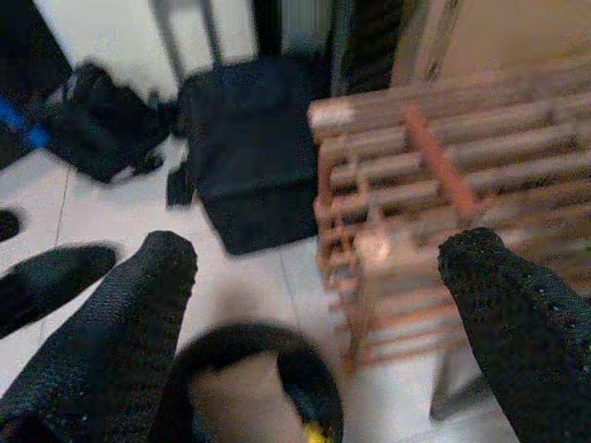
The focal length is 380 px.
Operator: Depth-wise, which is further back, the point at (267, 395) or the point at (130, 202)?
Robot: point at (130, 202)
Operator: Give me the direct distance from the point at (130, 202) to the point at (349, 220). Give it in cm.
Robot: 59.8
Operator: Looking at this photo, what's the depth of the point at (376, 427), in cm?
Robot: 61.8
Operator: Which of the point at (349, 220) and the point at (278, 237) is the camera farther from?
Robot: point at (278, 237)
Operator: What's the depth to the point at (323, 366), in cm?
Robot: 46.4
Operator: Please report the distance between the lens and the point at (542, 46). Give it in cm.
Robot: 50.4
